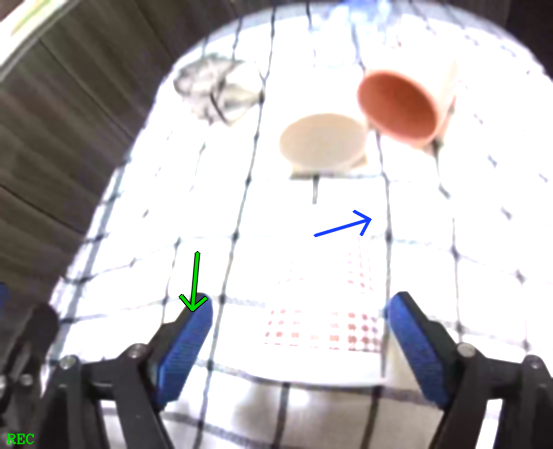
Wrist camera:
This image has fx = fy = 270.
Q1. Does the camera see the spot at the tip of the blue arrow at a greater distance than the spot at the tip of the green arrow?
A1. yes

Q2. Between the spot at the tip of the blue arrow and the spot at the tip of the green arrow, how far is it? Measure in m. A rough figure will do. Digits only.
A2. 0.14

